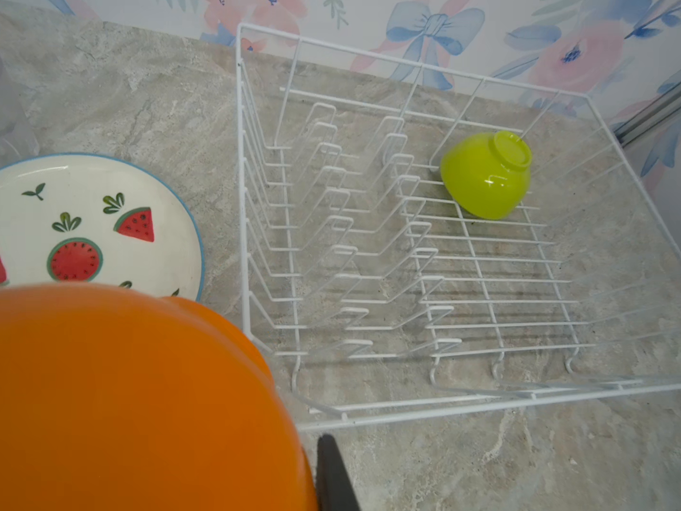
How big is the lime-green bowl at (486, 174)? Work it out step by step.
Real size ≈ 9.9 cm
Edges: (462, 140), (519, 202)
Size in pixels = √((519 − 462)² + (202 − 140)²) = 84 px
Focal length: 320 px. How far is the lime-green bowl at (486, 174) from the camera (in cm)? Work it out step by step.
Depth = focal length × real size / size in pixels = 320 × 9.9 / 84 = 37.7 cm
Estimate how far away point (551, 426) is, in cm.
34.8
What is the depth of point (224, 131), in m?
0.40
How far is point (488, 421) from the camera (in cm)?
33.3
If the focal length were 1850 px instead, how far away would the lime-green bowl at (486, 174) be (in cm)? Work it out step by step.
Depth = focal length × real size / size in pixels = 1850 × 9.9 / 84 = 218.0 cm
